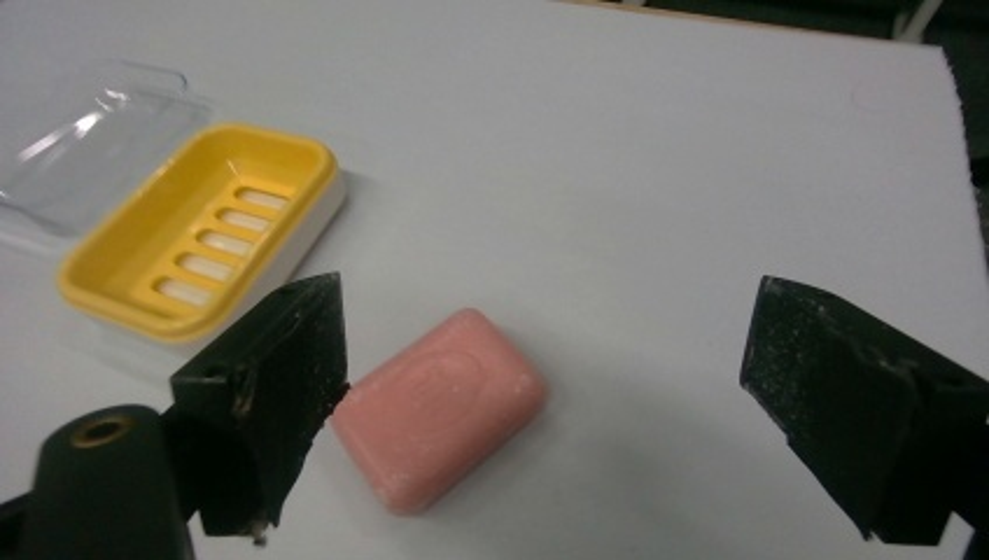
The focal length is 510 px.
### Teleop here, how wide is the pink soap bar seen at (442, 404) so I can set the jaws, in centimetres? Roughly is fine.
~7 cm

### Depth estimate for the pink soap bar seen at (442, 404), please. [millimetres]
~195 mm

